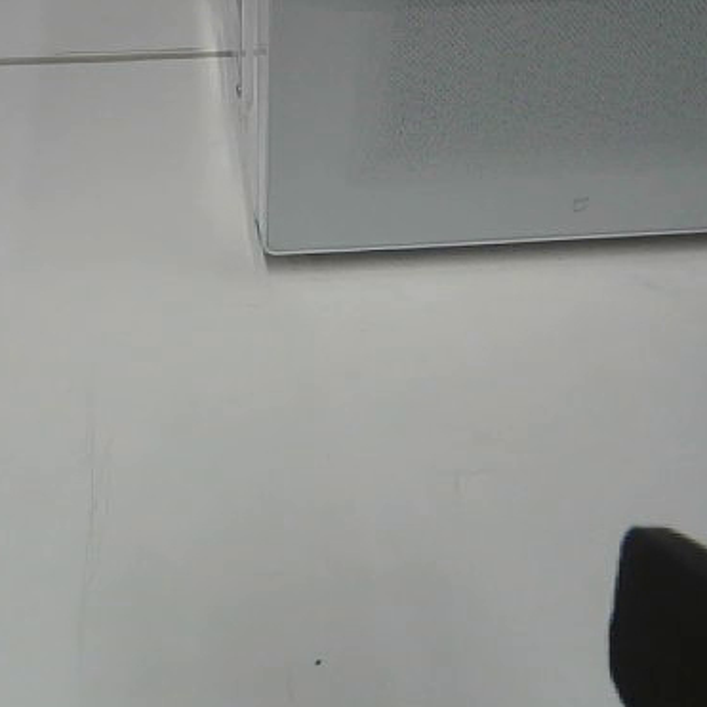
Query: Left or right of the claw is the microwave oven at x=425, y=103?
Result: My answer: right.
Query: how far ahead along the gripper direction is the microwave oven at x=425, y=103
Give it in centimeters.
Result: 38.0 cm from the fingertips.
